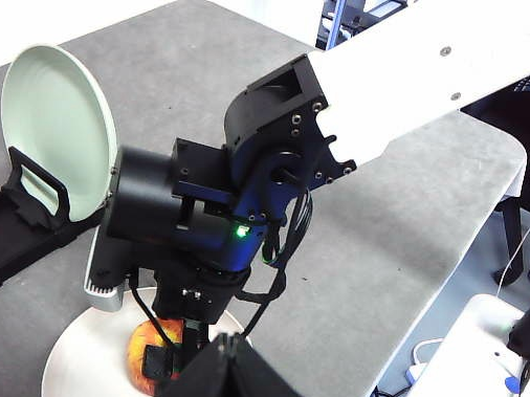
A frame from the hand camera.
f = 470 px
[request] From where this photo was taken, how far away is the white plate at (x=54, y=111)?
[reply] 56.6 centimeters
